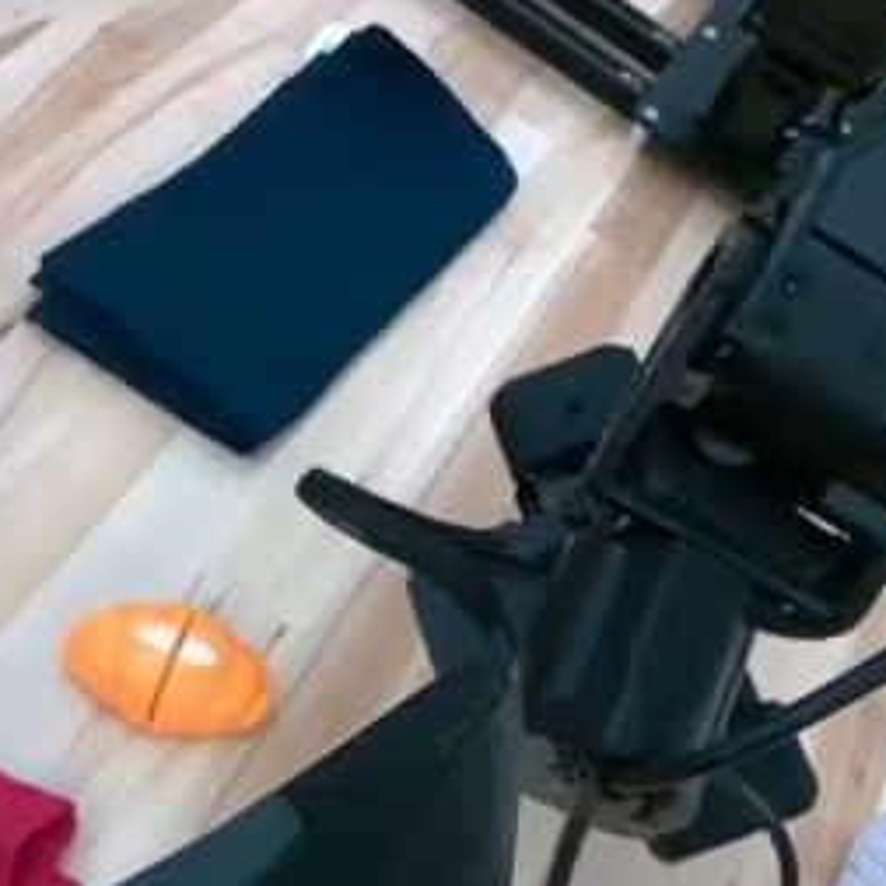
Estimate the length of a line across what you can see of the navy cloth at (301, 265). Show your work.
Actual span: about 11.7 cm
Opposite edges: (197, 161), (373, 337)
Span in pixels = sqrt((373 - 197)^2 + (337 - 161)^2) = 249 px
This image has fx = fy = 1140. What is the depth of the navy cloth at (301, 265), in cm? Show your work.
Distance from the camera = focal length * actual span / span in pixels = 1140 * 11.7 / 249 = 53.6 cm
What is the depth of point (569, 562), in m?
0.29
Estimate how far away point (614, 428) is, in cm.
27.6
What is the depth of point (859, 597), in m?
0.28
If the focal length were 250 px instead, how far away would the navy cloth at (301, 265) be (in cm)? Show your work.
Distance from the camera = focal length * actual span / span in pixels = 250 * 11.7 / 249 = 11.7 cm
